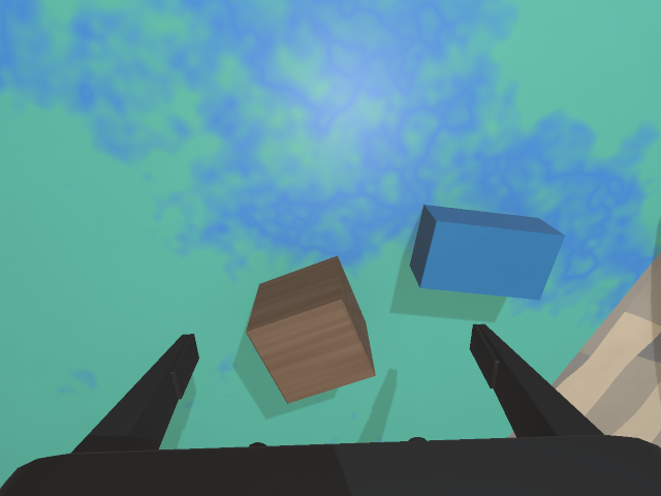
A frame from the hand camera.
Is the gripper currently to the right of the block at [483, 252], so that it must move left?
(1) Yes (2) No
(2)
Is pixel [88, 137] inside 5.5 cm of the manipulator's finger tips?
(1) Yes (2) No
(2)
Exercise: find the lateral displacement from the fingertips to pixel [490, 36].
(1) right 6 cm (2) left 6 cm
(1)
How far must I translate sideways so my jaws align with pixel [117, 195]?
(1) right 9 cm (2) left 9 cm
(2)
The block at [483, 252] — how far ahead of the fingertips along the approach axis?
(1) 5 cm (2) 3 cm
(2)
